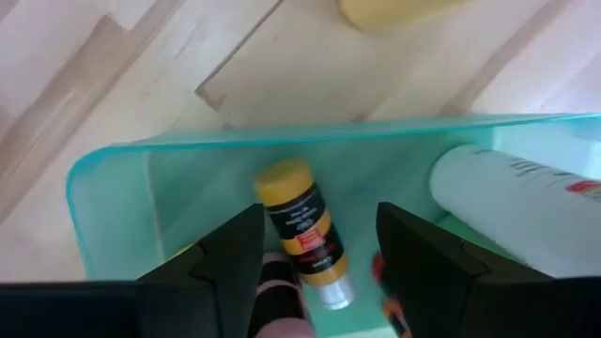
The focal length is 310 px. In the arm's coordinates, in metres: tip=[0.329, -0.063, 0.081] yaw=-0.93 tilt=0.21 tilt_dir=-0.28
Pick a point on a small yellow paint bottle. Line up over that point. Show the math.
Small yellow paint bottle: pixel (300, 234)
Where the gripper would land: (299, 175)
Error right in the image ≈ 0.000 m
Error up in the image ≈ -0.033 m
Image right, in the arm's axes = (cos(yaw), sin(yaw)) = (cos(-0.93), sin(-0.93)) = (0.598, -0.802)
Image up, in the arm's axes = (-sin(yaw), cos(yaw)) = (0.802, 0.598)
Move = error right × image right + error up × image up = 0.000 × (0.598, -0.802) + (-0.033) × (0.802, 0.598) = (-0.026, -0.020) m
Goal = tip + move = (0.329, -0.063) + (-0.026, -0.020) = (0.303, -0.083) m
Length of the move = √((-0.026)² + (-0.020)²) = 0.033 m
Lined up before the move (within 0.02 m)? 0.033 ≥ 0.02, so no
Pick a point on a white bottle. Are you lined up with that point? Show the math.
White bottle: pixel (526, 207)
Where the gripper would land: (299, 175)
Error right in the image ≈ 0.100 m
Error up in the image ≈ -0.008 m
Image right, in the arm's axes = (cos(yaw), sin(yaw)) = (cos(-0.93), sin(-0.93)) = (0.598, -0.802)
Image up, in the arm's axes = (-sin(yaw), cos(yaw)) = (0.802, 0.598)
Move = error right × image right + error up × image up = 0.100 × (0.598, -0.802) + (-0.008) × (0.802, 0.598) = (0.053, -0.085) m
Goal = tip + move = (0.329, -0.063) + (0.053, -0.085) = (0.382, -0.148) m
Length of the move = √(0.053² + (-0.085)²) = 0.100 m
Lined up (within 0.02 m)? 0.100 ≥ 0.02, so no
